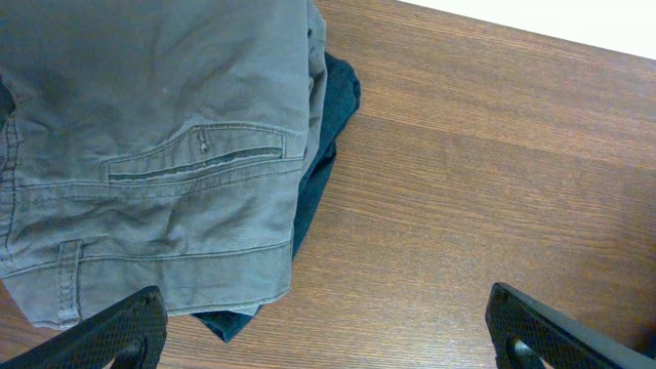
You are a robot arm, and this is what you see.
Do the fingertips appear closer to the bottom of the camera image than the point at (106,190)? yep
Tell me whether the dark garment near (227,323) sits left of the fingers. yep
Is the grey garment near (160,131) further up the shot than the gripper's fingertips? yep
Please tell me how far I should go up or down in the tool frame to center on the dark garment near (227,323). down: 13.9 cm
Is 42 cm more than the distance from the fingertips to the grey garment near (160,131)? yep
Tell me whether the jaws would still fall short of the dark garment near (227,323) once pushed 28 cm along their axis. nope
